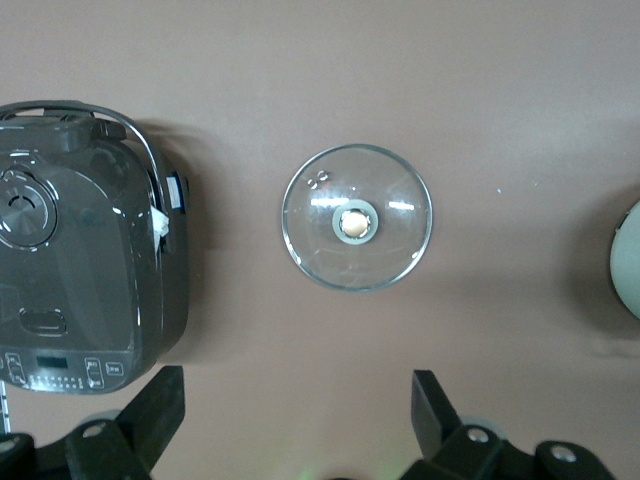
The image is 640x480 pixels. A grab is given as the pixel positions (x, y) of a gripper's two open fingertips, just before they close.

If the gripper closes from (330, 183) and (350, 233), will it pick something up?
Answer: No

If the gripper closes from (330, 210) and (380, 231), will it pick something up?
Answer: Yes

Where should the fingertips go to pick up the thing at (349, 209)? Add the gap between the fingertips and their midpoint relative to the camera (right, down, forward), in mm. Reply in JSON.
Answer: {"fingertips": [[326, 224], [383, 219]], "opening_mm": 87, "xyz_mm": [49, -35, 601]}

